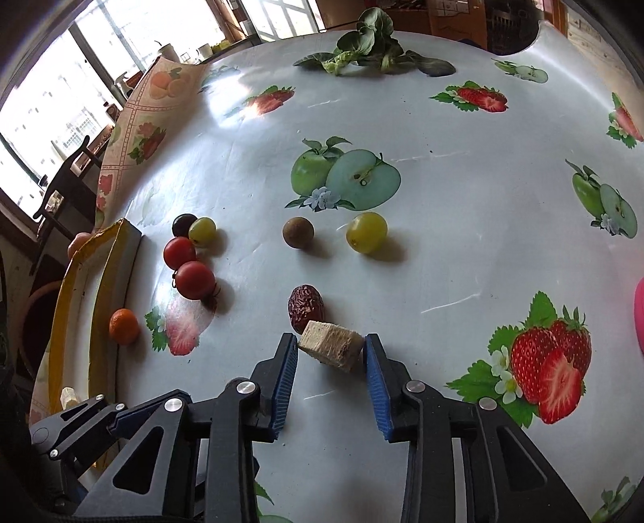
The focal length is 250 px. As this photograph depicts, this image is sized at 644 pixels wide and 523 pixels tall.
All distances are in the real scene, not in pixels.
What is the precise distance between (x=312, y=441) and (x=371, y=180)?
18.0 cm

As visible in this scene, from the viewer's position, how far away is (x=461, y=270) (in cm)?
13.0

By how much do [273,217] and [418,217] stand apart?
111 millimetres

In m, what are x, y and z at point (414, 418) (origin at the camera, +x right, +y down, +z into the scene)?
(0.028, 0.045, 0.067)

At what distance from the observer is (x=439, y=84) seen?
20.1 centimetres

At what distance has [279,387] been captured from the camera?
0.267ft

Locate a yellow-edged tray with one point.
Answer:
(105,282)

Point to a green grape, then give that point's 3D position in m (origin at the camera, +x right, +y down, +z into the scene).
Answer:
(366,232), at (0.023, -0.026, 0.144)

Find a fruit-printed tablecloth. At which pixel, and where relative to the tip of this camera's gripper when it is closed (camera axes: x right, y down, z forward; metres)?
[463, 225], offset (0.087, -0.070, 0.013)

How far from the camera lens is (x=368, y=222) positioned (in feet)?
0.473

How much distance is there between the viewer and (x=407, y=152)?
0.178m

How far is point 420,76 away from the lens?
0.212m

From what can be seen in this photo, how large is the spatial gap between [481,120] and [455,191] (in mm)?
106

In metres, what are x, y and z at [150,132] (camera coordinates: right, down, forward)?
(-0.338, -0.274, 0.320)

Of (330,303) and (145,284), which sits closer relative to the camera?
(330,303)

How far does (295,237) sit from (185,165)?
229mm

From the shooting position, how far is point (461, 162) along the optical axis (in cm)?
16.1

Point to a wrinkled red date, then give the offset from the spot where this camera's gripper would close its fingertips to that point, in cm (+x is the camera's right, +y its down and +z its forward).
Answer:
[306, 309], offset (-1.3, -1.9, 0.6)

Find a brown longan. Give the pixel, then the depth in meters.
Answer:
(298, 233), 0.160 meters

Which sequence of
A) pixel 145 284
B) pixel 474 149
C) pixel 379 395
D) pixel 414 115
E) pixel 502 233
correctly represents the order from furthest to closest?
pixel 145 284 → pixel 414 115 → pixel 474 149 → pixel 502 233 → pixel 379 395

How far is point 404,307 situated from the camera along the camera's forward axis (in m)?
0.133

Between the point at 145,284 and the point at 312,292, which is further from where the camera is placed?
the point at 145,284
